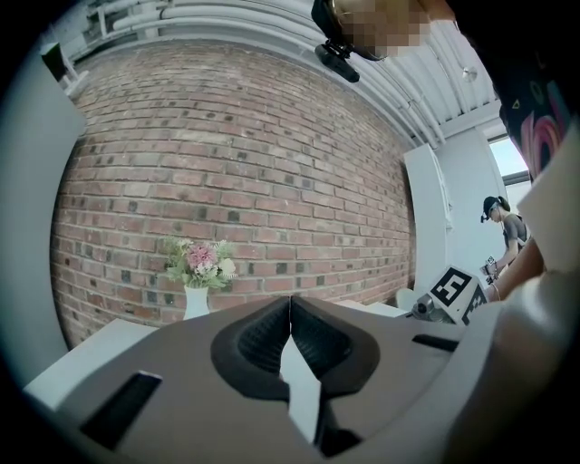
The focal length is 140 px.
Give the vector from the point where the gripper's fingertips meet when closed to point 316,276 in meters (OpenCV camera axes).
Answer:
(0.111, 0.147, 0.463)

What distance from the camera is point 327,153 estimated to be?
26.39 inches

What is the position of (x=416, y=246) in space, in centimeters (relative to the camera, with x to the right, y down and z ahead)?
(113.3, 14.4, 96.3)

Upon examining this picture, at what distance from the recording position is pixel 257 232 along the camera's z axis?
48.7cm

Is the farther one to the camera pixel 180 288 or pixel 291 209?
pixel 291 209

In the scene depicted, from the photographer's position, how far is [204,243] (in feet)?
1.35

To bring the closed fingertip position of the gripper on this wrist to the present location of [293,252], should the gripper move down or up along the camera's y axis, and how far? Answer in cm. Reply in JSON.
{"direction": "down", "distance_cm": 3.2}

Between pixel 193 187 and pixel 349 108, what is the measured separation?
1282mm

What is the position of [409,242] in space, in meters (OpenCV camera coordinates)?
(1.077, 0.104, 1.002)

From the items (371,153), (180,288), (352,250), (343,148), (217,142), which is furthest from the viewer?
(371,153)

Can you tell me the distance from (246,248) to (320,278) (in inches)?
13.57

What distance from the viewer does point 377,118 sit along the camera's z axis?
107.3 cm

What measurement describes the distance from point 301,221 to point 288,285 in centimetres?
26.2

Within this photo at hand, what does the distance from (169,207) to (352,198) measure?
2.709 ft

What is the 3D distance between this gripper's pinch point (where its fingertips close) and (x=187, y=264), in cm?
30.2

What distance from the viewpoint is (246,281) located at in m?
0.46

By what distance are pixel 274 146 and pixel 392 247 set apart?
3.320ft

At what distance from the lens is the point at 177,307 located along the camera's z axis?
352 mm

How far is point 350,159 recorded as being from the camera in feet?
2.44

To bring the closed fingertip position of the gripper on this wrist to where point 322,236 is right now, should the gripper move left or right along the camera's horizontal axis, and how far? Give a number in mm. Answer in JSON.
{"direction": "right", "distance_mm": 138}

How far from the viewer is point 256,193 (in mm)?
498

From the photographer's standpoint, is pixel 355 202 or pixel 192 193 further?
pixel 355 202

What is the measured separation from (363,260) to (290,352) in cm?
59.6

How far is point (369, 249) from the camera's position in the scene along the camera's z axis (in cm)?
73.5

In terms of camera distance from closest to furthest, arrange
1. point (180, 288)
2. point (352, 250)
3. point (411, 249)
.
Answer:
point (180, 288) < point (352, 250) < point (411, 249)

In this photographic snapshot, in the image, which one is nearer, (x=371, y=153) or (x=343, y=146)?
(x=343, y=146)

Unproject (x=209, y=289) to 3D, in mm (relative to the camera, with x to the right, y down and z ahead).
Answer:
(-268, 198, 404)
